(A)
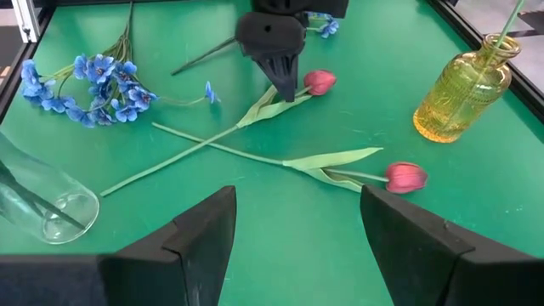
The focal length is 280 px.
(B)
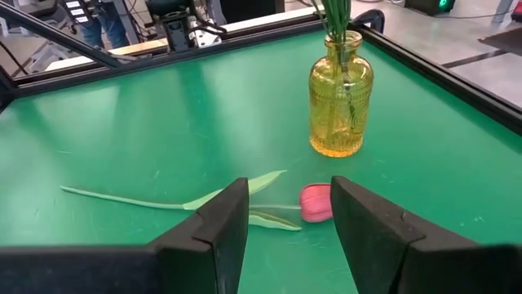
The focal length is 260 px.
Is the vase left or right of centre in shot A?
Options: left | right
right
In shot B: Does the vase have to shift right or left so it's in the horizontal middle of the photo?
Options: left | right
left
